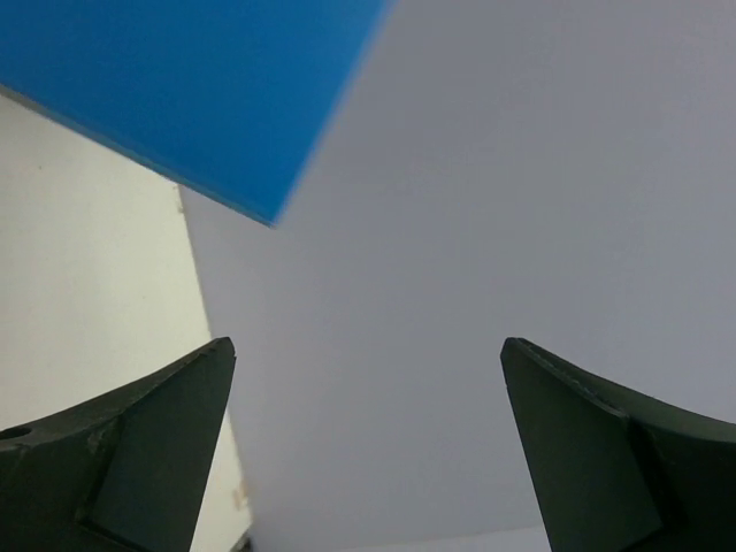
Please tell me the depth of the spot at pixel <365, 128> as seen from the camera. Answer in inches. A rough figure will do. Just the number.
23
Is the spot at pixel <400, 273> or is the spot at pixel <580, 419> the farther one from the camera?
spot at pixel <400, 273>
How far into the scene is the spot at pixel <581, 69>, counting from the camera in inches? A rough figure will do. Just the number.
20
